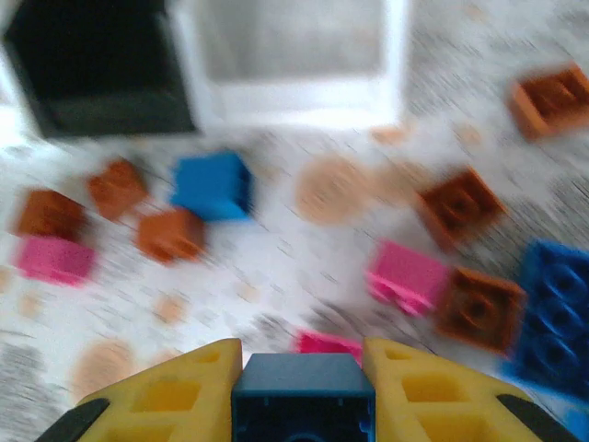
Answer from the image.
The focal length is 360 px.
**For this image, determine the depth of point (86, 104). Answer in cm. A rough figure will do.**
~23 centimetres

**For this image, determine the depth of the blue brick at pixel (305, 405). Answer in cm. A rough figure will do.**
~7 centimetres

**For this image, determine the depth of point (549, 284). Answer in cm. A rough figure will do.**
~16 centimetres

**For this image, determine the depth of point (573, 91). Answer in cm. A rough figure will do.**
~19 centimetres

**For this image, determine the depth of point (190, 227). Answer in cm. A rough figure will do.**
~20 centimetres

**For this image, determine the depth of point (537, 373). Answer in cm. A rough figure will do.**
~15 centimetres

